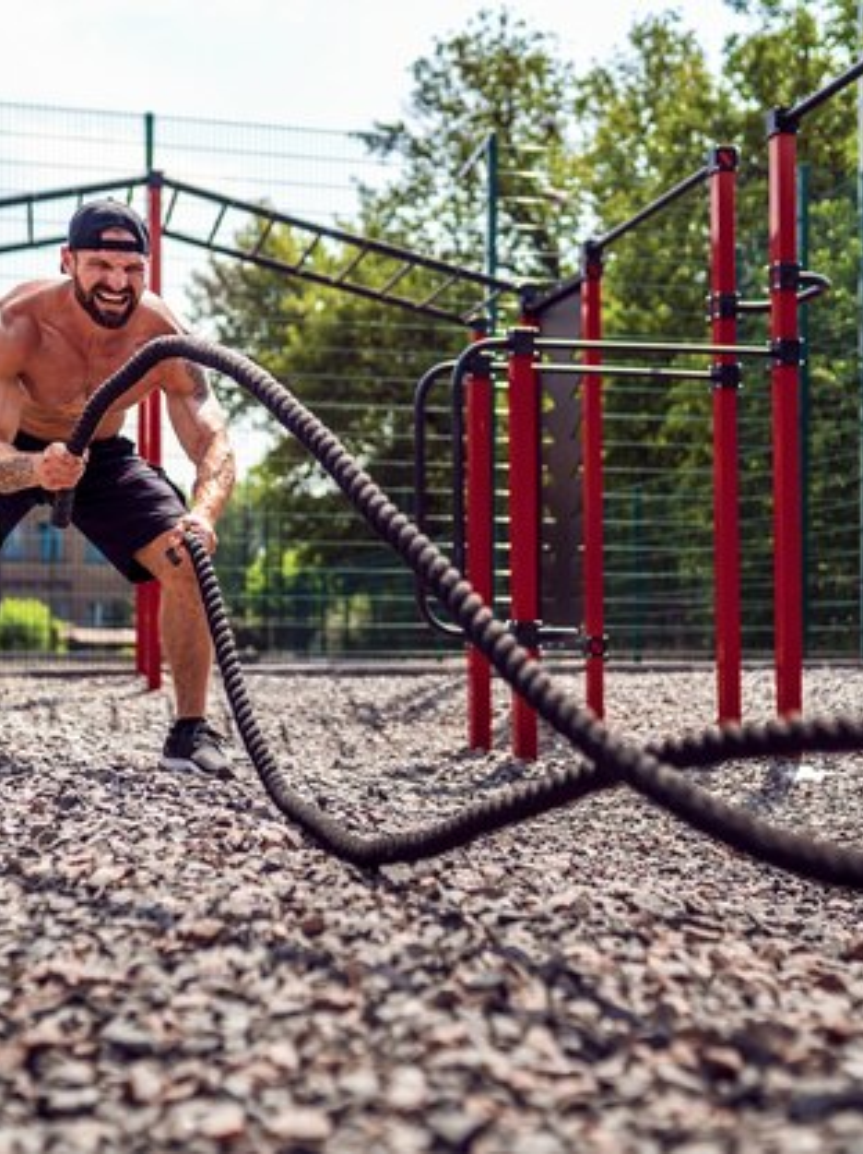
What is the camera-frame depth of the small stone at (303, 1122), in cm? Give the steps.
Opposite edges: (265, 1124), (332, 1126)
Real span across the line of sight ≈ 6.2 cm
Apparent span = √((332 − 265)² + (1126 − 1124)²) = 67 px
Focal length ≈ 1400 px
Depth = focal length × real span ÷ apparent span = 1400 × 6.2 ÷ 67 = 129.6 cm
